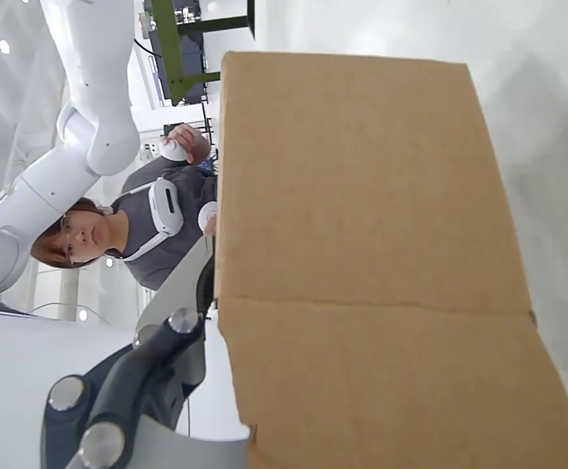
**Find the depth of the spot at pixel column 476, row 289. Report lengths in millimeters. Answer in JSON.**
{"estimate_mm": 73}

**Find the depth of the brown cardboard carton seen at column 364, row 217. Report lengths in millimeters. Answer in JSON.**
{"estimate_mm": 76}

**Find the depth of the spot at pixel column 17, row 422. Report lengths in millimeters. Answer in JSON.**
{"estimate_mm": 284}

